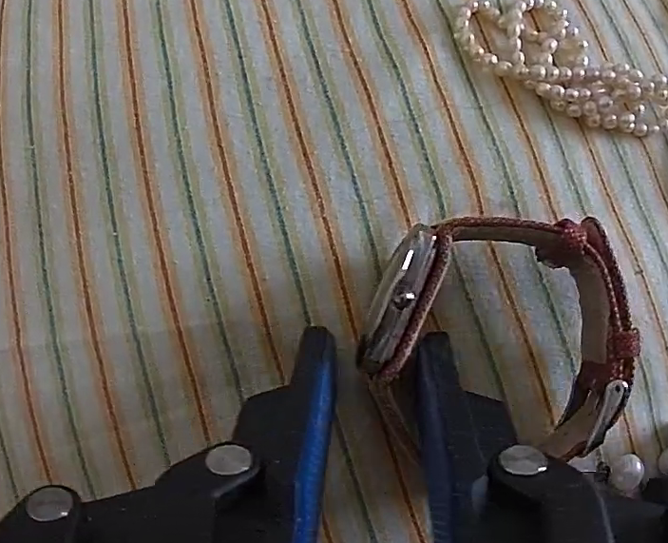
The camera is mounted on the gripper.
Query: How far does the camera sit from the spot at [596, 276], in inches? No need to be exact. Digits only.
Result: 4
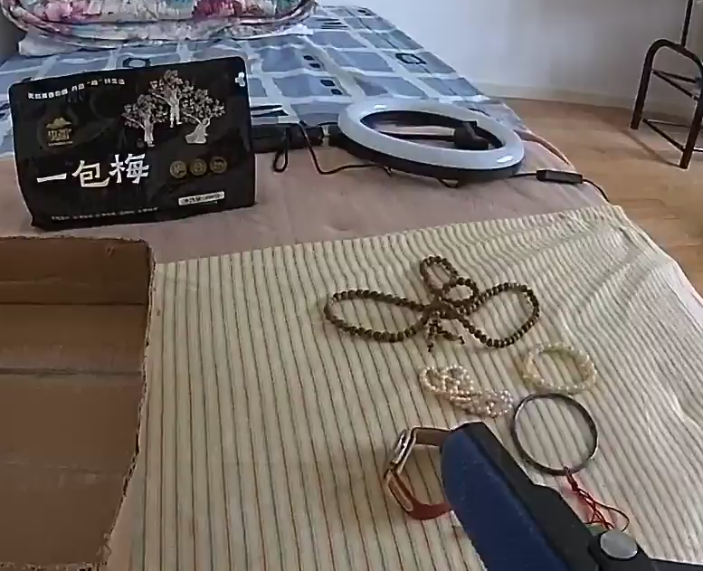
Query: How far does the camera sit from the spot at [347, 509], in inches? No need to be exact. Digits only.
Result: 12
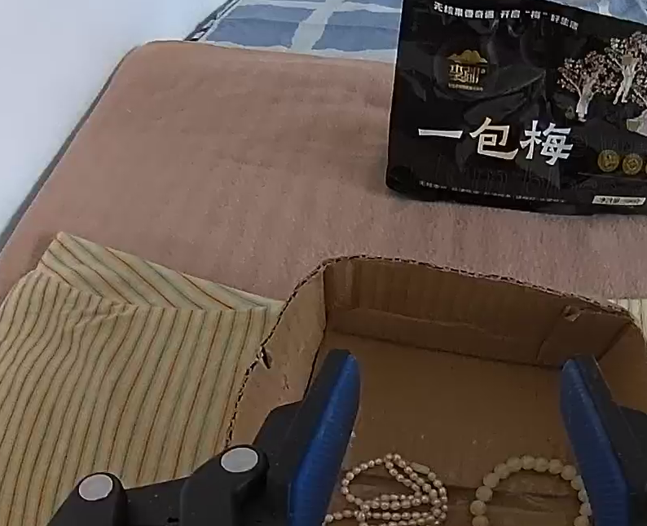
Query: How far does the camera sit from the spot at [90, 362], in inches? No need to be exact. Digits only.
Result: 11
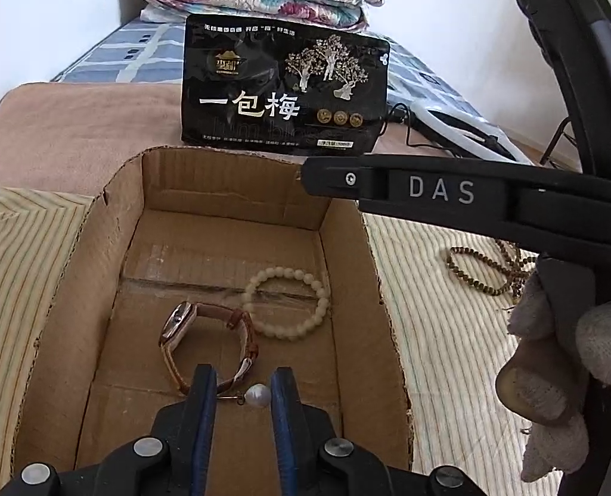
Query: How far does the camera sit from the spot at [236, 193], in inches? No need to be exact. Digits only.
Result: 12
